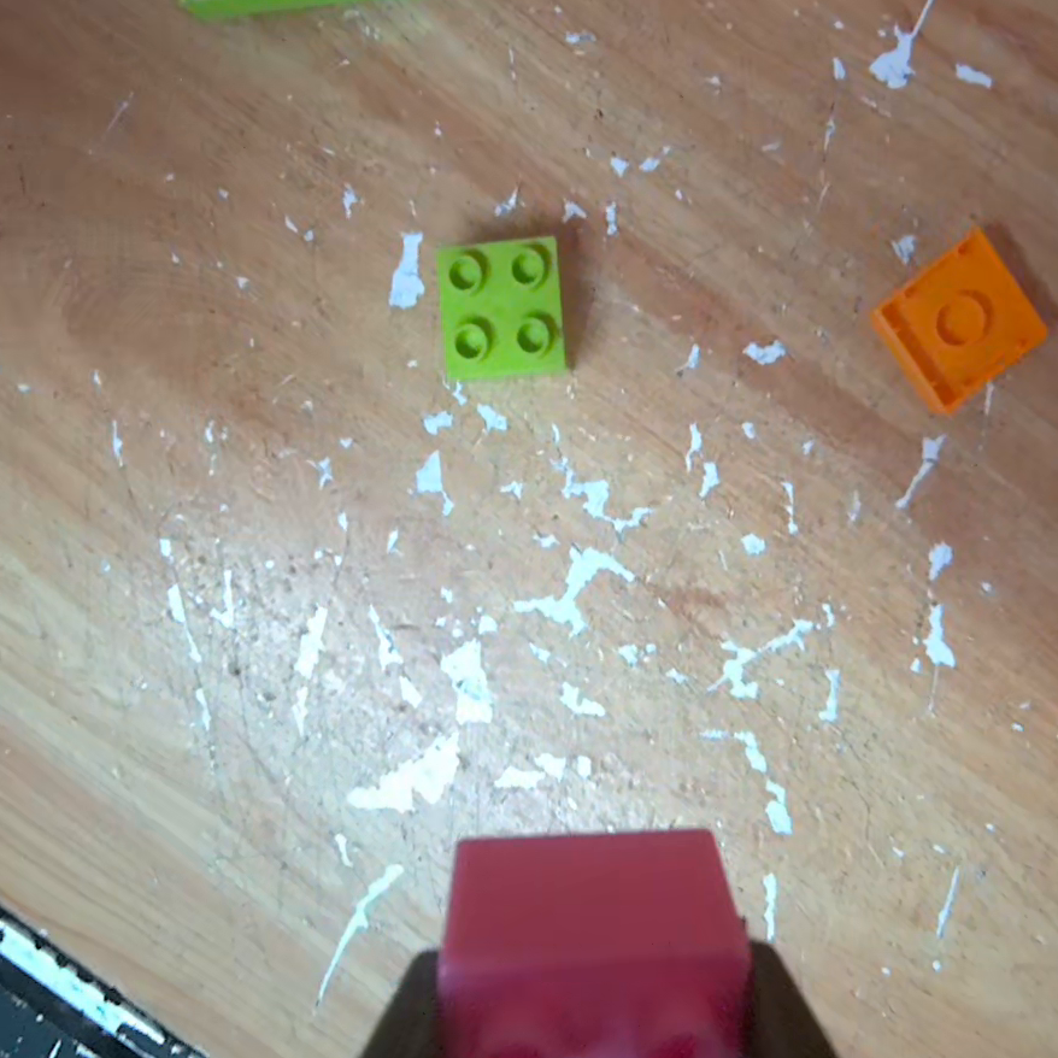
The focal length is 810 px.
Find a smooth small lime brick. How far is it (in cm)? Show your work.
Pixel: (494, 280)
Endpoints: (441, 315), (560, 304)
Size in pixels = sqrt((560 - 441)^2 + (315 - 304)^2) = 120 px
True size: about 3.1 cm
Depth = focal length * true size / size in pixels = 810 * 3.1 / 120 = 20.9 cm
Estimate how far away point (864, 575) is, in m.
0.230
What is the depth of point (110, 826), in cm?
25.5
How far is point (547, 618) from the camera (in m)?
0.238
